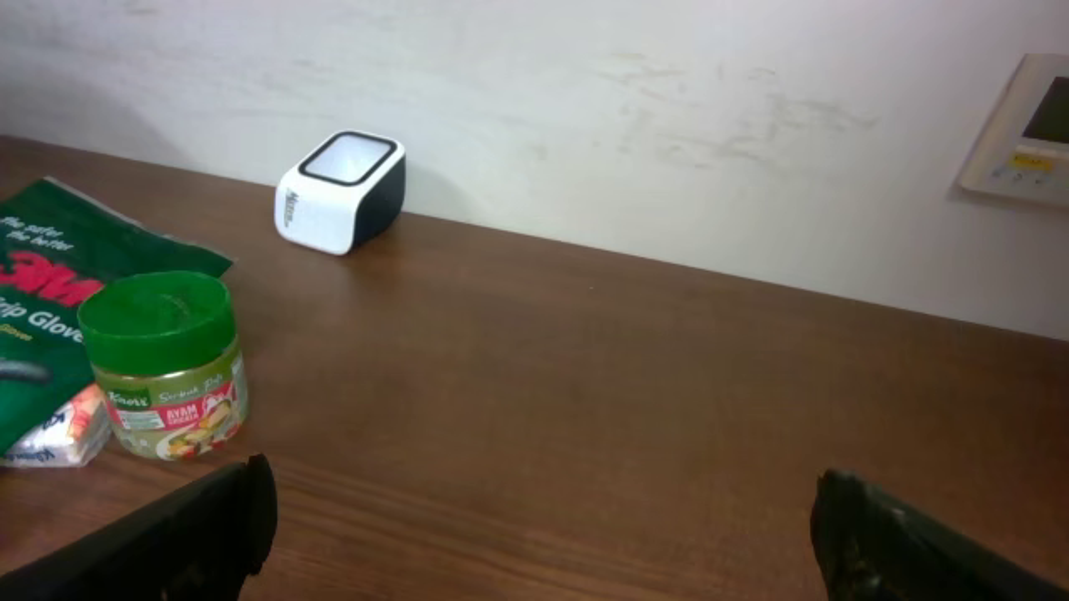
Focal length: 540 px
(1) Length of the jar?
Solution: 10.1 centimetres
